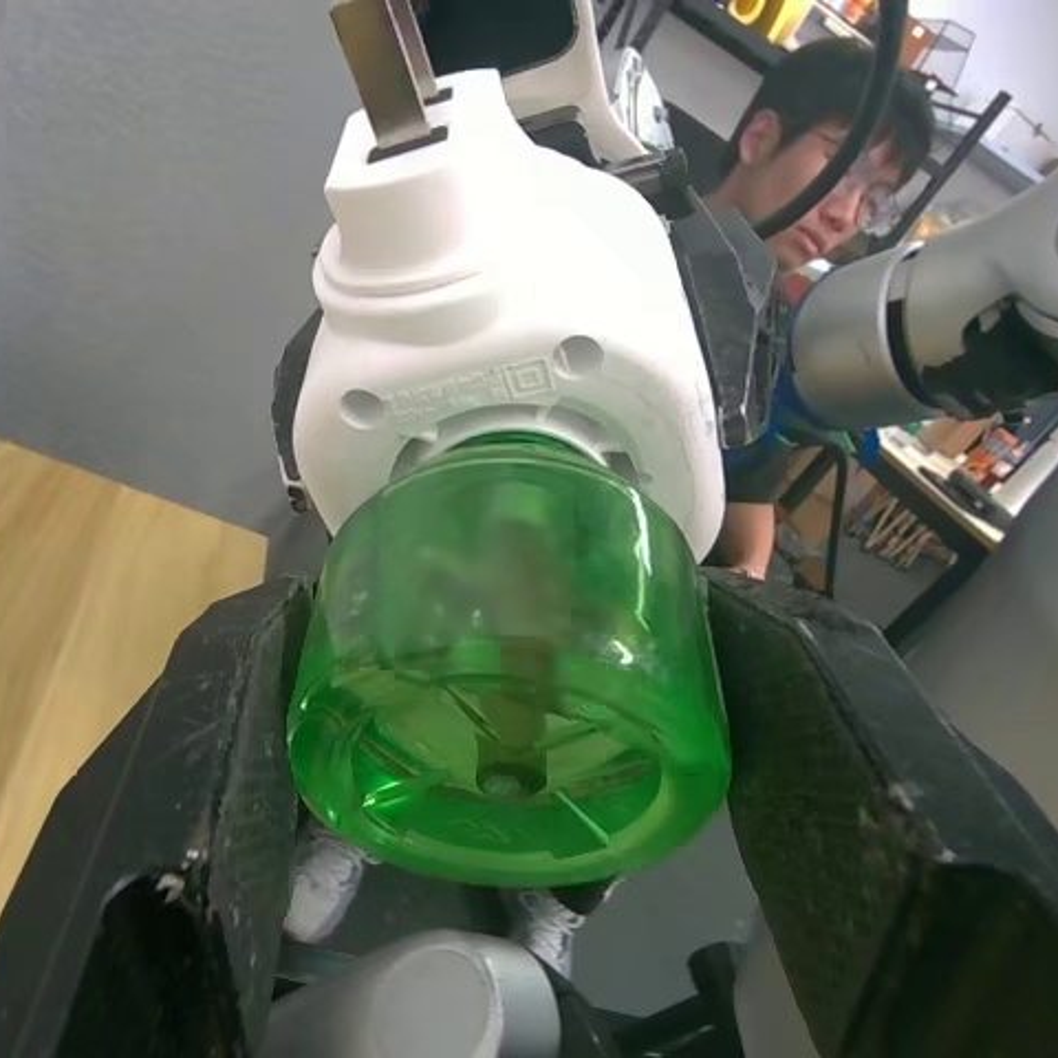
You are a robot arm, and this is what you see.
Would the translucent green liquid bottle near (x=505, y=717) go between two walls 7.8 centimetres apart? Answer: yes
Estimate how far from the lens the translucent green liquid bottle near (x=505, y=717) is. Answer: 8.0 centimetres
